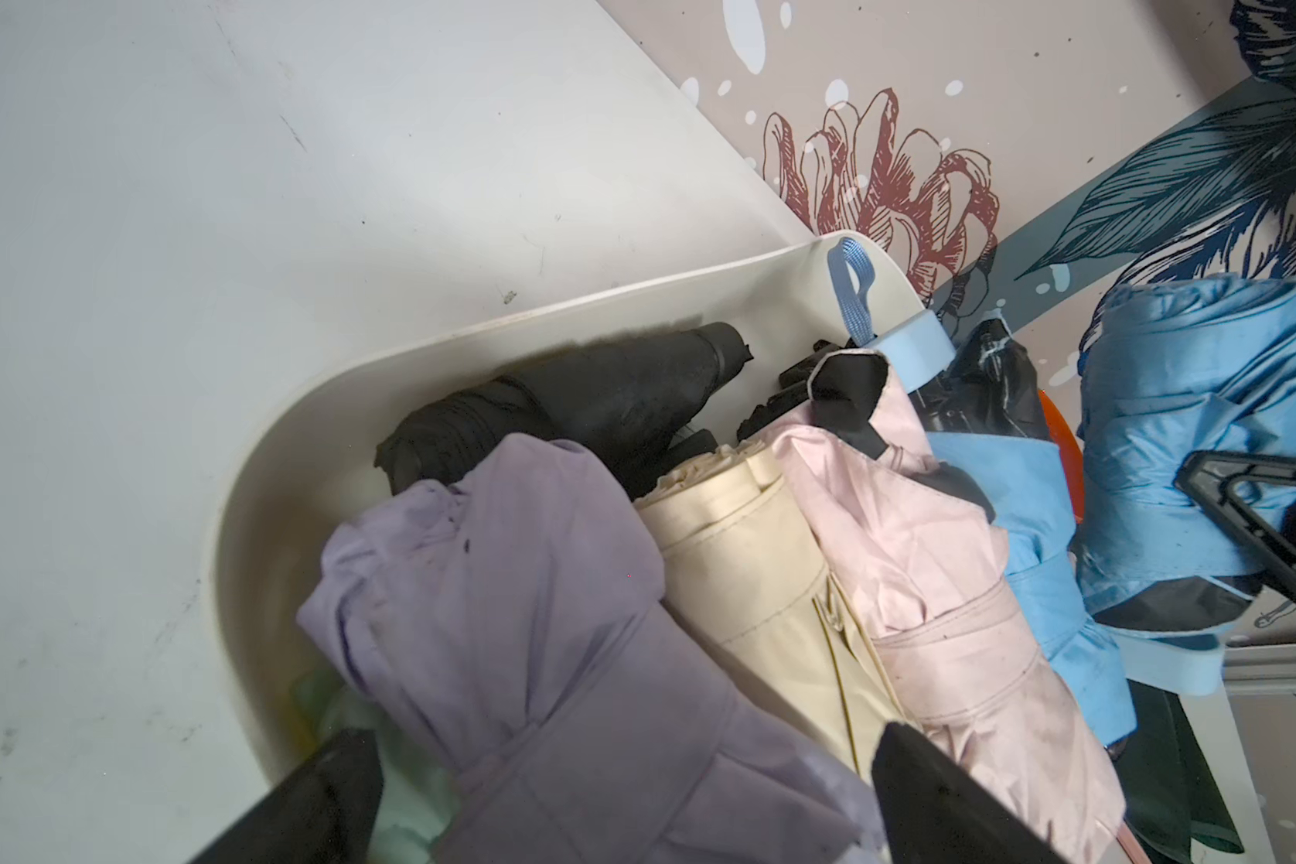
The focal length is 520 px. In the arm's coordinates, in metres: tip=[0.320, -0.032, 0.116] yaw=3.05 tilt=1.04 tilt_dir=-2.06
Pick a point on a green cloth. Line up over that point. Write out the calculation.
Green cloth: pixel (417, 800)
Where the gripper would land: (604, 747)
Offset right in the picture ≈ -0.022 m
Offset up in the picture ≈ -0.011 m
Picture right, in the arm's axes = (cos(yaw), sin(yaw)) = (cos(3.05), sin(3.05)) = (-0.996, 0.091)
Picture up, in the arm's axes = (-sin(yaw), cos(yaw)) = (-0.091, -0.996)
Move = offset right · picture right + offset up · picture up = -0.022 · (-0.996, 0.091) + (-0.011) · (-0.091, -0.996) = (0.023, 0.009) m
Goal = tip + move = (0.320, -0.032) + (0.023, 0.009) = (0.343, -0.023) m
Length of the move = √(0.023² + 0.009²) = 0.025 m
Already lined up (within 0.02 m)? 0.025 ≥ 0.02, so no
